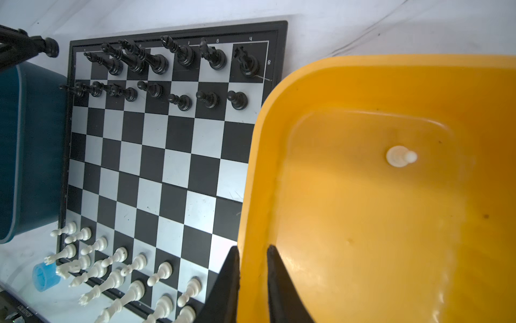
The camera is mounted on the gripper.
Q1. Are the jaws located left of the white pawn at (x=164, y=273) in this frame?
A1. No

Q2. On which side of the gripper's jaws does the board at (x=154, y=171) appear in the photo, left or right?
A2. Left

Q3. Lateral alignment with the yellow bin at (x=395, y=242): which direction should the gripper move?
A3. Right

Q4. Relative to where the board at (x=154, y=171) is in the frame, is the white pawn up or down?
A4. Down

